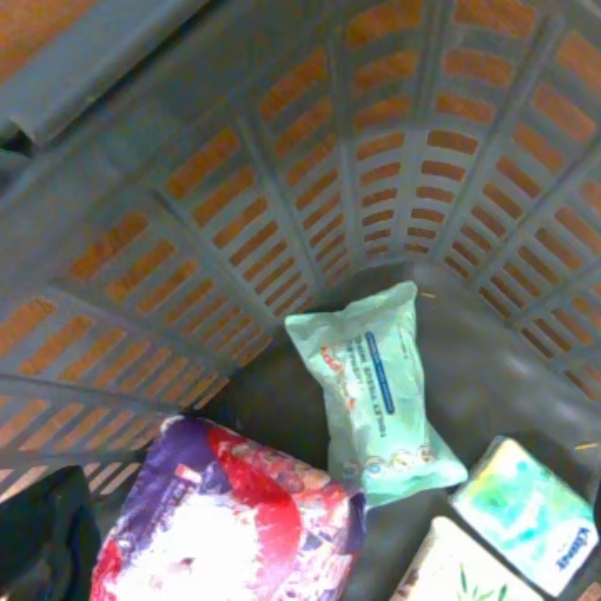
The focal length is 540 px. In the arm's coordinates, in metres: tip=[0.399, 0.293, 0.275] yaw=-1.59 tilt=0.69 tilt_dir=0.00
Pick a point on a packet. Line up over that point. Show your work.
Packet: at (389, 453)
Spot straight below the gripper: (355, 450)
Offset right in the image ≈ 0.019 m
Offset up in the image ≈ -0.002 m
Image right, in the arm's axes = (cos(yaw), sin(yaw)) = (cos(-1.59), sin(-1.59)) = (-0.019, -1.000)
Image up, in the arm's axes = (-sin(yaw), cos(yaw)) = (1.000, -0.019)
Move = offset right × image right + offset up × image up = 0.019 × (-0.019, -1.000) + (-0.002) × (1.000, -0.019) = (-0.002, -0.019) m
Goal = tip + move = (0.399, 0.293) + (-0.002, -0.019) = (0.397, 0.274) m
Distance to move = √((-0.002)² + (-0.019)²) = 0.019 m
Lined up to begin with (within 0.02 m)? 0.019 < 0.02, so yes
